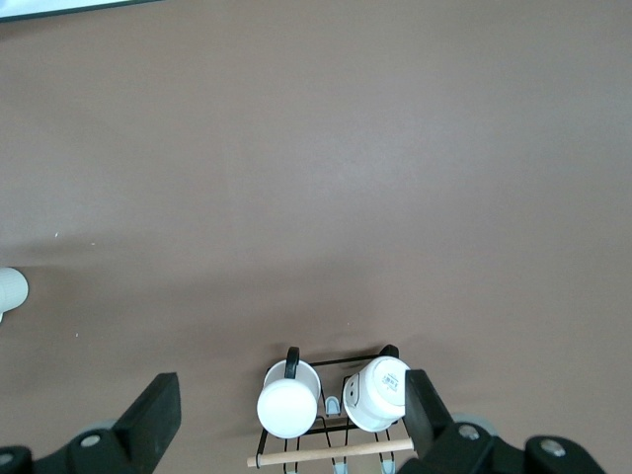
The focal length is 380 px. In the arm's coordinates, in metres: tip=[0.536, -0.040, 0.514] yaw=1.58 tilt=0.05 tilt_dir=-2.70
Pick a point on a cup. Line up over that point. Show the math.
Cup: at (290, 394)
Going straight down, the gripper lands at: (316, 253)
Offset right in the picture ≈ -0.038 m
Offset up in the picture ≈ -0.193 m
Picture right, in the arm's axes = (cos(yaw), sin(yaw)) = (cos(1.58), sin(1.58)) = (-0.009, 1.000)
Picture up, in the arm's axes = (-sin(yaw), cos(yaw)) = (-1.000, -0.009)
Move = offset right * picture right + offset up * picture up = -0.038 * (-0.009, 1.000) + (-0.193) * (-1.000, -0.009) = (0.193, -0.036) m
Target = tip + move = (0.536, -0.040) + (0.193, -0.036) = (0.729, -0.076) m
Distance to move = sqrt(0.193^2 + (-0.036)^2) = 0.196 m
Lined up before moving (within 0.02 m)? 0.196 >= 0.02, so no
